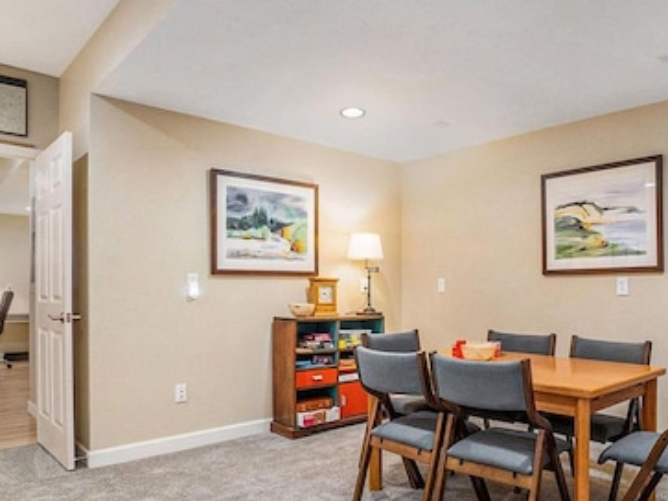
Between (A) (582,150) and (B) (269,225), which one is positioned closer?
(A) (582,150)

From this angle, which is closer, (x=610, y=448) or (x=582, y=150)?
(x=610, y=448)

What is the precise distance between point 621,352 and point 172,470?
2733 millimetres

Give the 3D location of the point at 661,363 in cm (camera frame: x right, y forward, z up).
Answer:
(207, 311, -71)

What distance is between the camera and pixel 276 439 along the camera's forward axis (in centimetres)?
402

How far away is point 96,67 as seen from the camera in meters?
3.69

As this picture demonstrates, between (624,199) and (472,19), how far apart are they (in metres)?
1.69

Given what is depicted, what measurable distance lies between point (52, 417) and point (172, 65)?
2.35 metres

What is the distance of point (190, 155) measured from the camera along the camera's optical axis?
4134 millimetres

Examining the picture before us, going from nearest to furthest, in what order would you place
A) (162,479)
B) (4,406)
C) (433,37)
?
(433,37) < (162,479) < (4,406)

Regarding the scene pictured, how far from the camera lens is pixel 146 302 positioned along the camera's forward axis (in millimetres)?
3867

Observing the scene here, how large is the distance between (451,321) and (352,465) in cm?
169

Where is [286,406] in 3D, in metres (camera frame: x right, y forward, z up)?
(-0.34, 4.14, -1.18)

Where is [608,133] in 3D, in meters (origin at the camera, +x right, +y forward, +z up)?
(1.84, 3.52, 0.79)

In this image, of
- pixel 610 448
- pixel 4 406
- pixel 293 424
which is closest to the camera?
pixel 610 448

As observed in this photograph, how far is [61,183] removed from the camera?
3758mm

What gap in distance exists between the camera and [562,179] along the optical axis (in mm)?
3743

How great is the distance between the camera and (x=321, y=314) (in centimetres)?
437

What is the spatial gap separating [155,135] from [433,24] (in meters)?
2.18

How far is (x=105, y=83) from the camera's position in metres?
3.62

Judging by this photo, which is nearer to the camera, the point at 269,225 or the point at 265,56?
the point at 265,56

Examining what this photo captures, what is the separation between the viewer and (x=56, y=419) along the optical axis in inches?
147

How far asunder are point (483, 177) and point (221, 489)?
2951 mm
